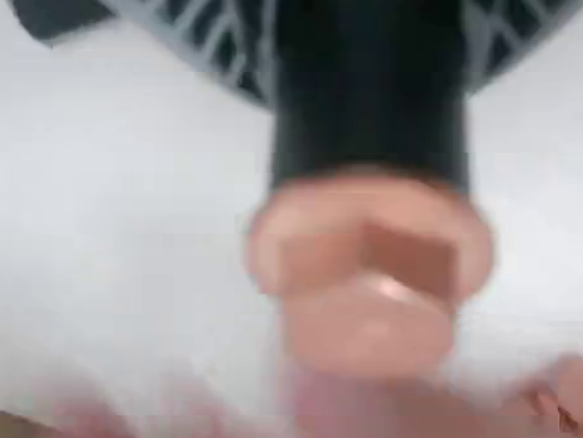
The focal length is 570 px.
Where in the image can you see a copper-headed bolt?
(372, 270)

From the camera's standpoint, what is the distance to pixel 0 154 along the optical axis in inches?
14.10

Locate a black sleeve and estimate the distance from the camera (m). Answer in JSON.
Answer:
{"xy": [369, 42], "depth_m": 0.105}

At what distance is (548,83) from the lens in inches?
10.98

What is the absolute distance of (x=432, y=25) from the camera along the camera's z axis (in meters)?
0.110

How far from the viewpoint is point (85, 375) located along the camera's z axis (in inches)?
10.05

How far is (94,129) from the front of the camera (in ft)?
1.130

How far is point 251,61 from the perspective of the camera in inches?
4.68
